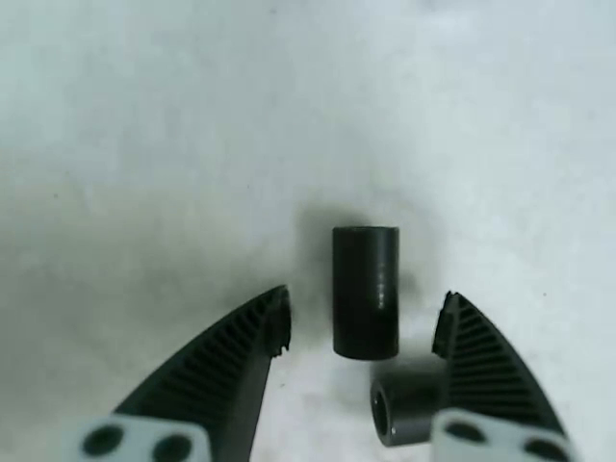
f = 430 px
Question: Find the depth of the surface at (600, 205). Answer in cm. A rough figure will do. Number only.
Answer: 15

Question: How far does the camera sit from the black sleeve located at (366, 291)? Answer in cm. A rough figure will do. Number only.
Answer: 12

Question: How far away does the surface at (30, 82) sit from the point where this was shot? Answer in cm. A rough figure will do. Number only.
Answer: 12

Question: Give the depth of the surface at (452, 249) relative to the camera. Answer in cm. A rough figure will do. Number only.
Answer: 14

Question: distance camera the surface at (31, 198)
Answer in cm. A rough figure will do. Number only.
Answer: 12

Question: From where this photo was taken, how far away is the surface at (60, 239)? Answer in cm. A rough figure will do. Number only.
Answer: 12

